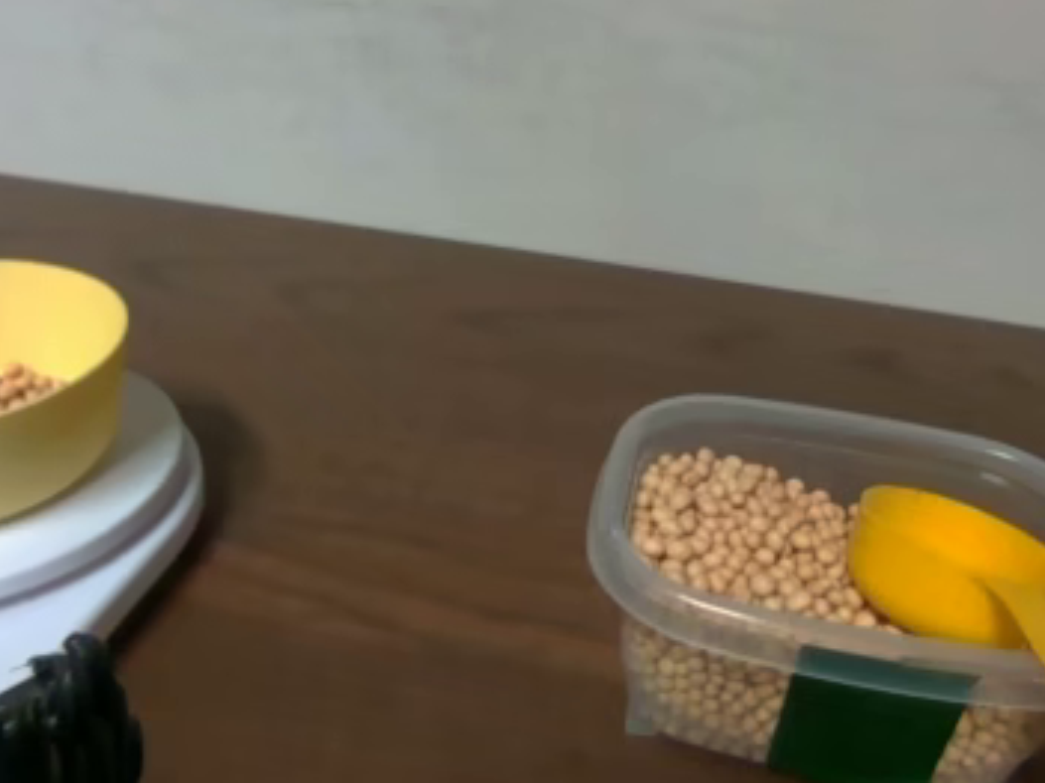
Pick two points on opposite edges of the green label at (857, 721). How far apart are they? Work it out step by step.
Physical size: about 4.4 cm
Edges: (788, 700), (941, 748)
Apparent size = sqrt((941 - 788)^2 + (748 - 700)^2) = 160 px
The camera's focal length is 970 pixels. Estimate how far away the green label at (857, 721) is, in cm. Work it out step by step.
Distance from the camera = focal length * physical size / apparent size = 970 * 4.4 / 160 = 26.7 cm
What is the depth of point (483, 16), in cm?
56.1
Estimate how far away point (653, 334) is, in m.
0.54
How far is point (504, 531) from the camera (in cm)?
38.6
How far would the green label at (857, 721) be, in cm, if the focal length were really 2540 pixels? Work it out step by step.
Distance from the camera = focal length * physical size / apparent size = 2540 * 4.4 / 160 = 69.8 cm
